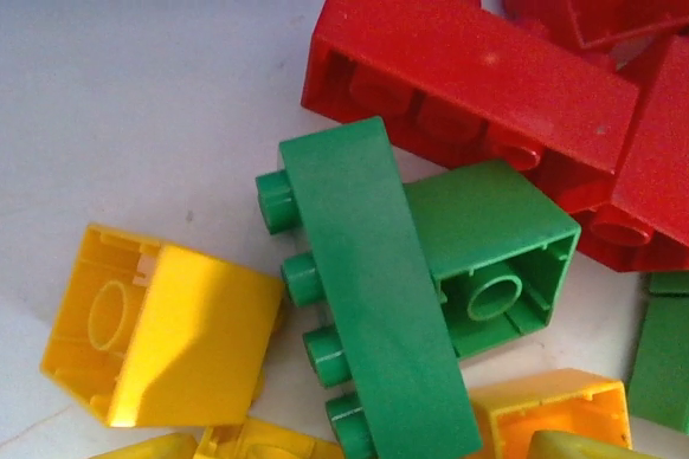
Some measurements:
Query: To spot the red lego at pixel (x=467, y=88) near the beginning of an edge-to-edge sweep of the photo, should the sweep begin at the right or left edge?
Result: right
Query: To drag the red lego at pixel (x=467, y=88) toward the centre of the photo, which way should it be pulled, right or left?
Result: left
